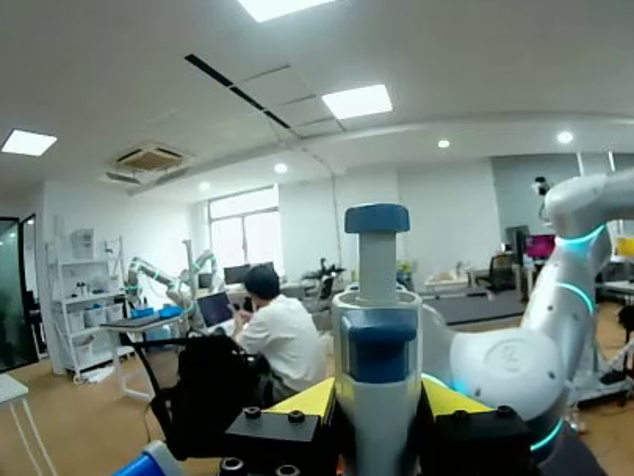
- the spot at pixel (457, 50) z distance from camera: 2.133 m.
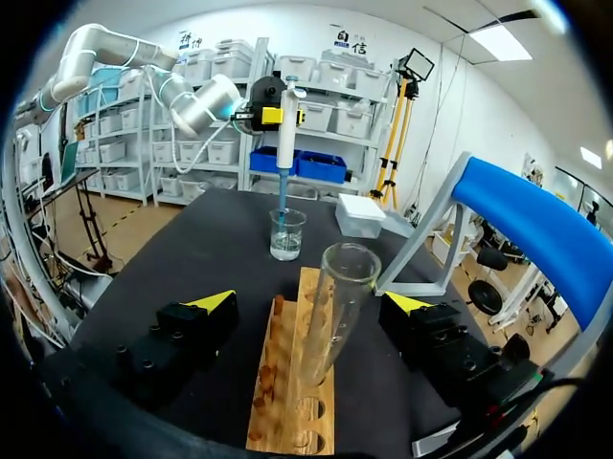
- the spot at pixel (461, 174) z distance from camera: 0.221 m.
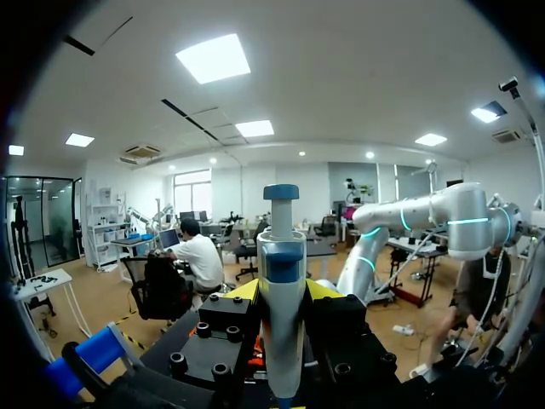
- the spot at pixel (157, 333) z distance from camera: 1.211 m.
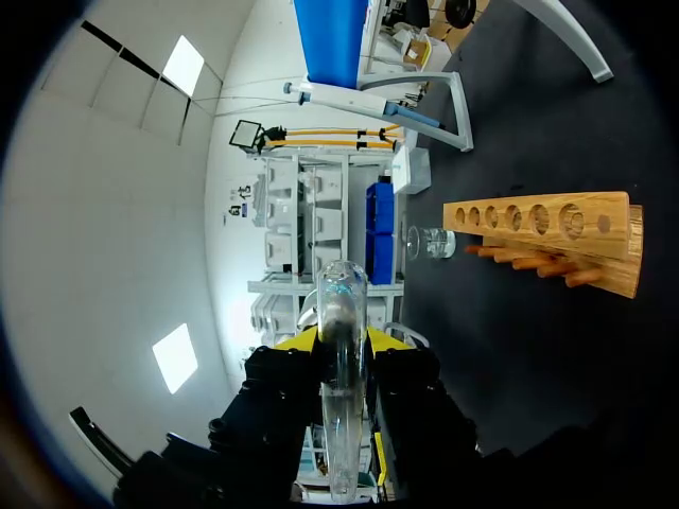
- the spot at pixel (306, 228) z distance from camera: 2.231 m.
